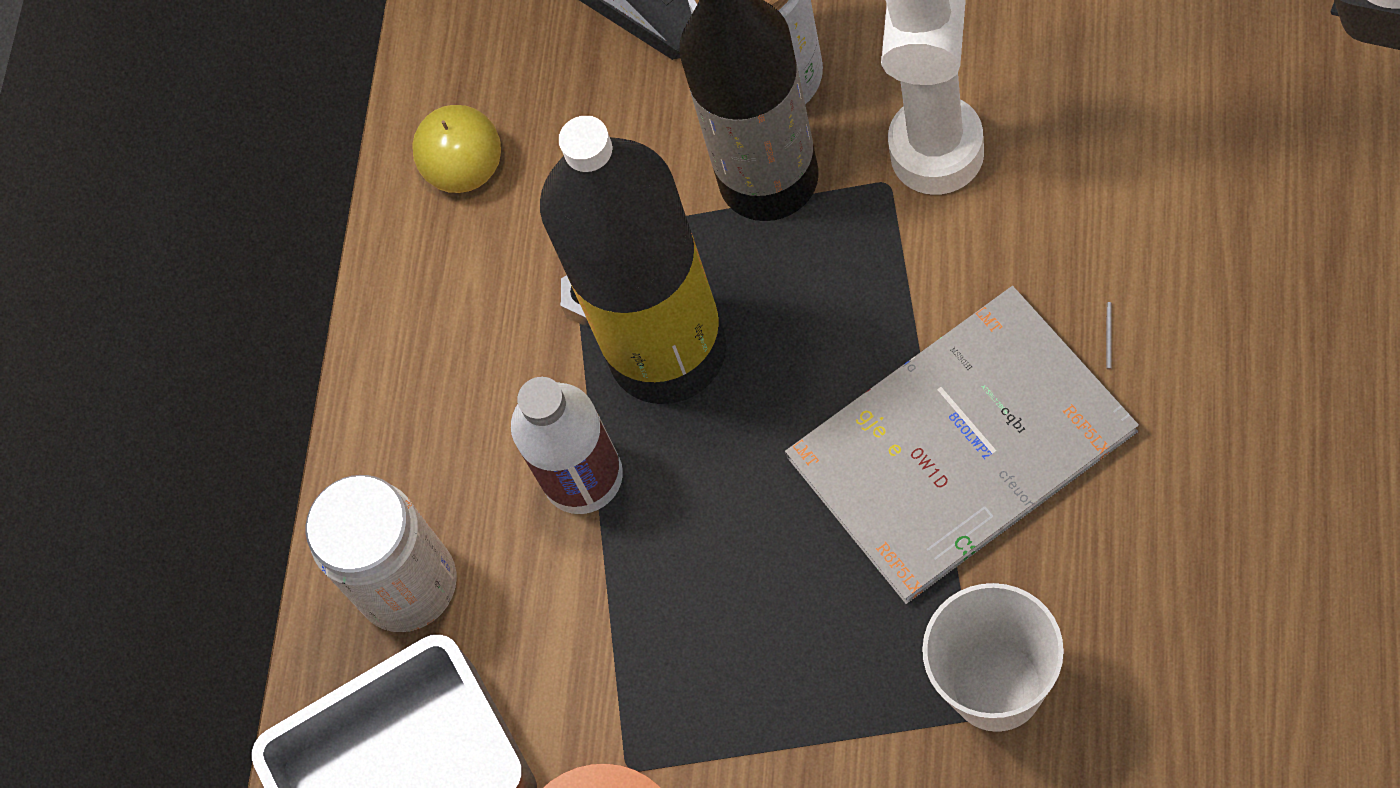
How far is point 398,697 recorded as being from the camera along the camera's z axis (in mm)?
1560

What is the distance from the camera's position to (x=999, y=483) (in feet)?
5.07

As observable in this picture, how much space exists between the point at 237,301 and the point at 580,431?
22.56 inches

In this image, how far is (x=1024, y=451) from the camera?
61.07 inches

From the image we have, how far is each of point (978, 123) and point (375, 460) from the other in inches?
19.86

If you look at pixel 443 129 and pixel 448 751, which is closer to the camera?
pixel 448 751

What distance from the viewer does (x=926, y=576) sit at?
1526 millimetres

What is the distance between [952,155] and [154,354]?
657 mm

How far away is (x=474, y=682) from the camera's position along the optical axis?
1.51 metres

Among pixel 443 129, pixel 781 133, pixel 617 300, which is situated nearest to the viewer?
pixel 617 300

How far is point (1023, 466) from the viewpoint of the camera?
5.075 ft

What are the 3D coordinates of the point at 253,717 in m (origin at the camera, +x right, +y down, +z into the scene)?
(-0.404, 0.293, 2.030)

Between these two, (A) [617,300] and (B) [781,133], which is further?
(B) [781,133]

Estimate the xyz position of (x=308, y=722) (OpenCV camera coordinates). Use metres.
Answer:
(-0.266, 0.223, 1.520)

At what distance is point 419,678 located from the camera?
61.28 inches

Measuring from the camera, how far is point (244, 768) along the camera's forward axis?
201.2cm

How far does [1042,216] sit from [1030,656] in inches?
13.23
